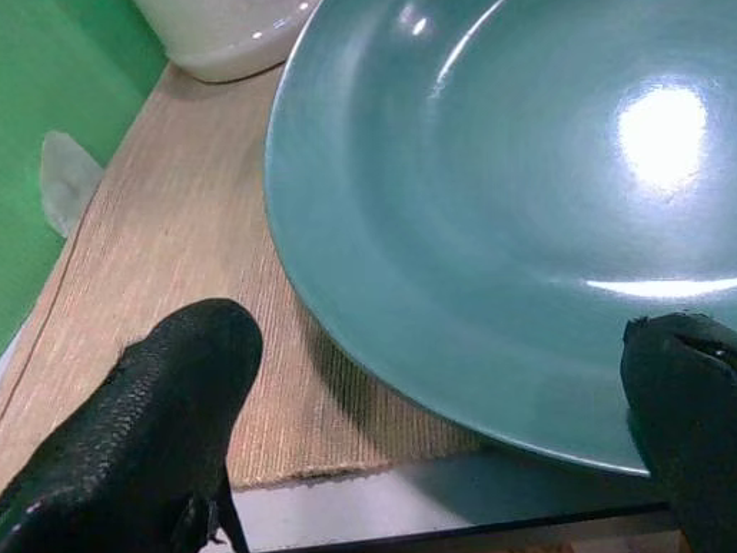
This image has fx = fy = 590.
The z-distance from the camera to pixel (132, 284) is 23 cm.
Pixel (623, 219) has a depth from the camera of 13 cm.
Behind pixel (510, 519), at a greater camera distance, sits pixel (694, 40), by 4 cm.
